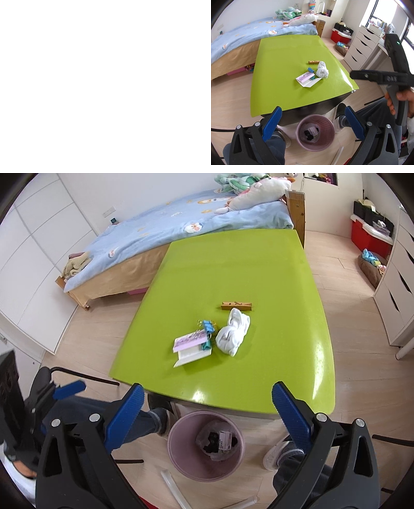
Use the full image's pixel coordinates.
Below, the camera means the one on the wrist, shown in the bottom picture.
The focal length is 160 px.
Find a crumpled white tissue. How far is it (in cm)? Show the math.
Position in the image: (234, 335)
Opposite edges: (222, 352), (244, 314)
Apparent span = sqrt((244 - 222)^2 + (352 - 314)^2) = 44 px
Physical span ≈ 7.0 cm
Depth = focal length * physical span / apparent span = 160 * 7.0 / 44 = 25.5 cm
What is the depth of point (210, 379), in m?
0.249
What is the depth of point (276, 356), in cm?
23.6
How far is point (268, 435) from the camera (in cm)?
47.2
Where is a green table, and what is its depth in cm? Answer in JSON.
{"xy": [233, 271], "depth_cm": 36.4}
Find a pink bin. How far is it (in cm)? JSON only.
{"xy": [206, 444], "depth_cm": 49.3}
